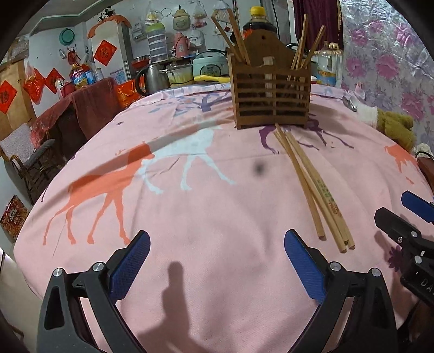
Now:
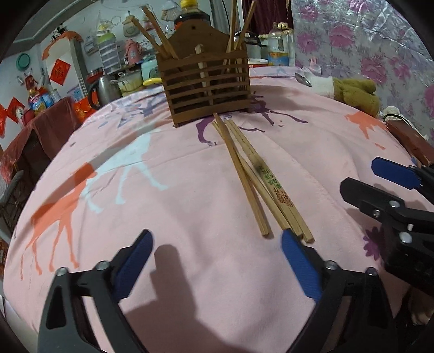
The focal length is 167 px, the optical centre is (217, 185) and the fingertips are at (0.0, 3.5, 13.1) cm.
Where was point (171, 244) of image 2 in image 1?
[240, 236]
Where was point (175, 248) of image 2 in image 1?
[244, 240]
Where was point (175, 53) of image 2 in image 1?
[249, 60]
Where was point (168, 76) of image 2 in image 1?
[238, 80]
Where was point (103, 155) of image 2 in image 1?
[162, 139]
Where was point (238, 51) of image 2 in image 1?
[303, 70]
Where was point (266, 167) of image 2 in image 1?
[322, 182]
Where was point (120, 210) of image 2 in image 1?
[185, 196]
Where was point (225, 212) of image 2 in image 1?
[290, 214]
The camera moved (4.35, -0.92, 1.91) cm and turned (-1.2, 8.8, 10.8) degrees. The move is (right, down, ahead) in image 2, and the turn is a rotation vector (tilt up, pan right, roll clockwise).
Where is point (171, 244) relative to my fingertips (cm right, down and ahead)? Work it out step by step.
In image 1: (240, 236)
Lens distortion: too large to triangulate
Depth by eye ≈ 12.3 cm
Right of the camera ≈ -3.7 cm
Down from the camera ≈ 4.7 cm
Offset = (right, down, depth) - fingertips = (-3.7, 4.7, 12.3) - (0.0, 3.5, 13.1) = (-3.7, 1.2, -0.8) cm
Would closing now pinch that exact spot? maybe
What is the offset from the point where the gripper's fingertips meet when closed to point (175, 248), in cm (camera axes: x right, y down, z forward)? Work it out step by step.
In image 1: (244, 240)
Lens distortion: too large to triangulate
Depth by eye ≈ 12.0 cm
Right of the camera ≈ -3.3 cm
Down from the camera ≈ 4.9 cm
Offset = (right, down, depth) - fingertips = (-3.3, 4.9, 12.0) - (0.0, 3.5, 13.1) = (-3.3, 1.4, -1.1) cm
Would closing now pinch that exact spot? maybe
